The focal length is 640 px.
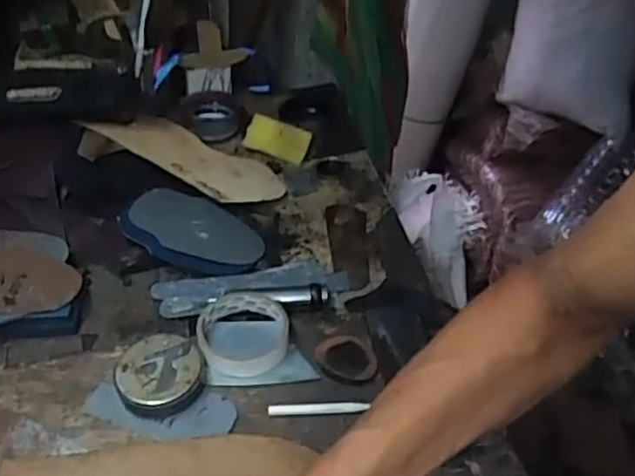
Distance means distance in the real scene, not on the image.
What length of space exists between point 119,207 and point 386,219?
0.32 metres

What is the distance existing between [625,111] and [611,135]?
68 mm

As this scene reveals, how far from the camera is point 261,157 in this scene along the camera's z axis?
861mm

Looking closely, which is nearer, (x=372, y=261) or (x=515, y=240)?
(x=372, y=261)

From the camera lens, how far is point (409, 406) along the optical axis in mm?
396

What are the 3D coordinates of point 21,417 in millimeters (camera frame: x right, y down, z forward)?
(-254, 154, 542)

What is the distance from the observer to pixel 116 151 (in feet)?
2.46

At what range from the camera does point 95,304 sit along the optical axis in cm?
66.6

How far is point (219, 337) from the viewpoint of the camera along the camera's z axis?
610mm

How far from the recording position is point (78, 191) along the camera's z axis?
73.7 centimetres

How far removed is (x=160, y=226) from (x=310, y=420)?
0.941ft

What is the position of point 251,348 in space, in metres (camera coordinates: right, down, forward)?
(-0.062, 0.104, 0.606)

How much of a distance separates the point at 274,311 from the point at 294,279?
78mm

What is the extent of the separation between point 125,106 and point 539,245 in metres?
1.17

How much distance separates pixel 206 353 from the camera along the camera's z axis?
0.58 meters

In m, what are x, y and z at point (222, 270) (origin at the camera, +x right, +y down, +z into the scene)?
(-0.103, 0.036, 0.695)

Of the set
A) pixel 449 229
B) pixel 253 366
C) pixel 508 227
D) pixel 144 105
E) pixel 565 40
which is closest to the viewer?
pixel 253 366

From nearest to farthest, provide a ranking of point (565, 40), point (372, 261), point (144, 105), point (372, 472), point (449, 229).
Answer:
1. point (372, 472)
2. point (372, 261)
3. point (144, 105)
4. point (449, 229)
5. point (565, 40)

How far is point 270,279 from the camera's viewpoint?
2.292 feet

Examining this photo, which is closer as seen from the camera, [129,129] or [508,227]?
[129,129]

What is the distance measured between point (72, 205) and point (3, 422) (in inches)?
11.06

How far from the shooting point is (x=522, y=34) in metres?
1.62

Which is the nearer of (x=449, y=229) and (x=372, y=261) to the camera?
(x=372, y=261)
